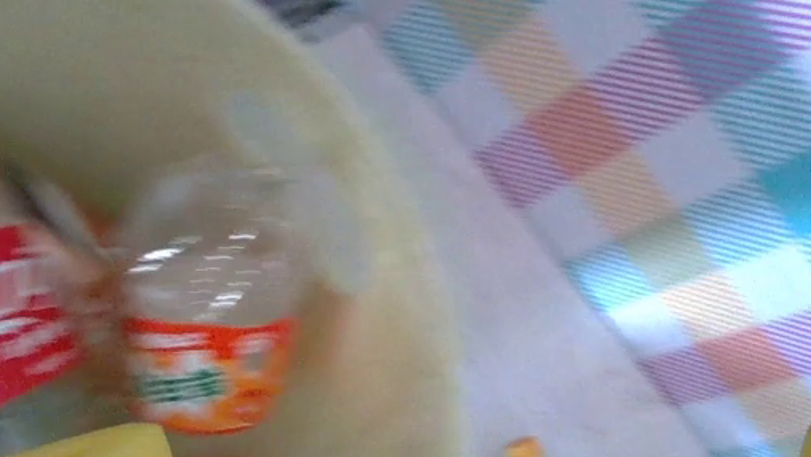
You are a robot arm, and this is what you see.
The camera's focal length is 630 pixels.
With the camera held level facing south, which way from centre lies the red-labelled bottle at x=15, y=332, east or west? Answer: east
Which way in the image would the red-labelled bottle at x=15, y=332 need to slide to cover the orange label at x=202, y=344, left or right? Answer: right
